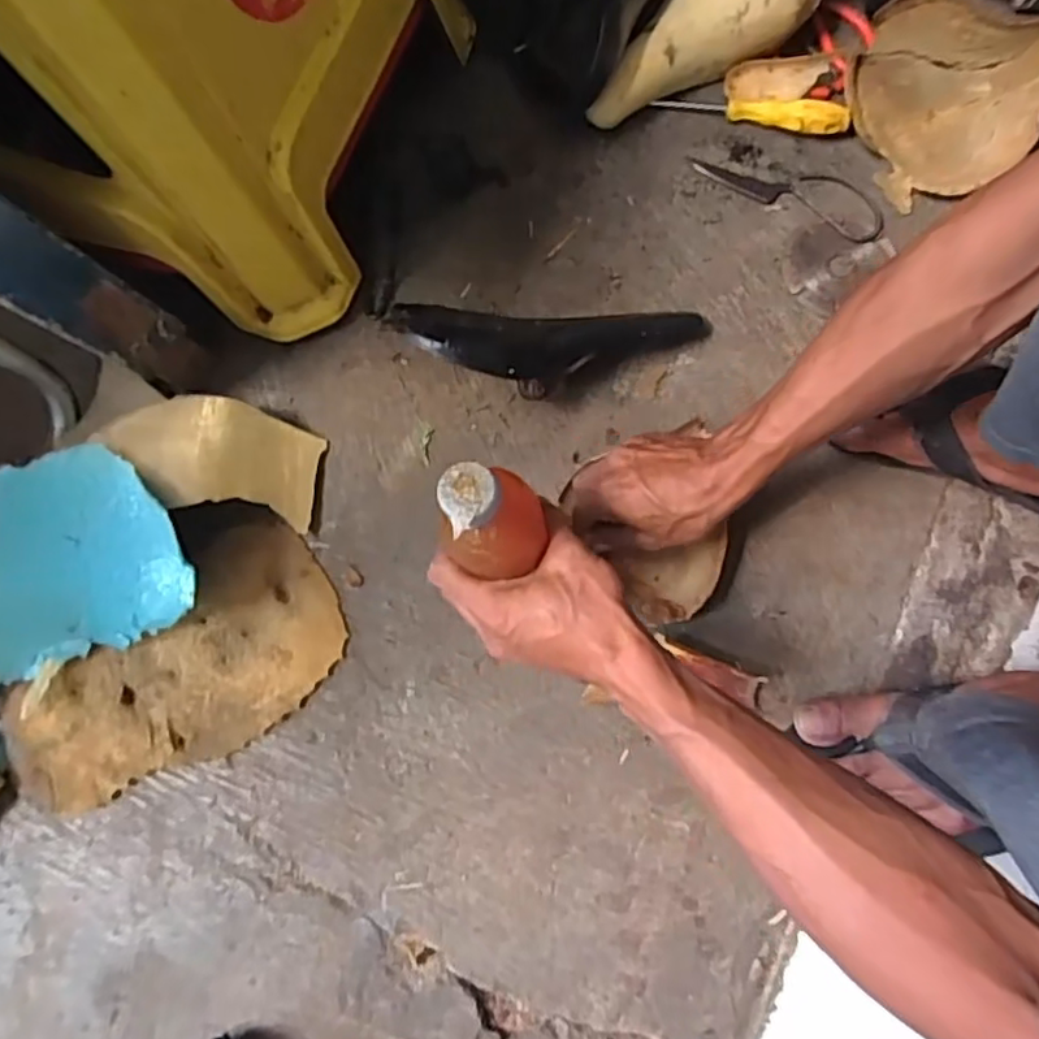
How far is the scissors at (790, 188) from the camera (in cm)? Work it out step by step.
Edge pixels: (693, 158), (880, 237)
Actual size across the view: about 18.3 cm
Apparent size = sqrt((880 - 693)^2 + (237 - 158)^2) = 203 px
Focal length: about 770 px
Depth = focal length * actual size / apparent size = 770 * 18.3 / 203 = 69.4 cm
